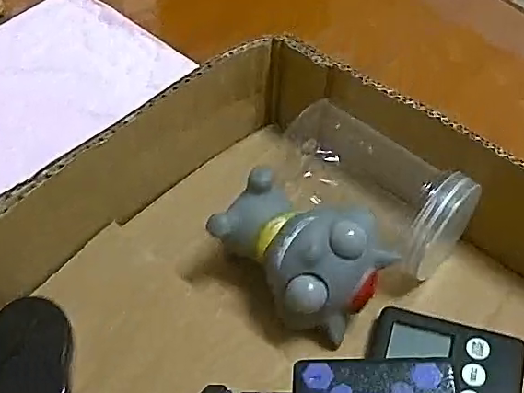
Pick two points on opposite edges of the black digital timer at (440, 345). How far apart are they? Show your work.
Real span ~ 7.1 cm
Edges: (380, 314), (522, 389)
Span in the image = sqrt((522 - 380)**2 + (389 - 314)**2) = 161 px
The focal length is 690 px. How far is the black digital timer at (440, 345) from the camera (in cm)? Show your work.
Depth = focal length * real span / span in the image = 690 * 7.1 / 161 = 30.4 cm
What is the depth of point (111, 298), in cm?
29.6
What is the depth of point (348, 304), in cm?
28.5
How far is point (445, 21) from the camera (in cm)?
50.2
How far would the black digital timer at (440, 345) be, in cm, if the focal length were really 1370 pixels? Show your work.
Depth = focal length * real span / span in the image = 1370 * 7.1 / 161 = 60.4 cm
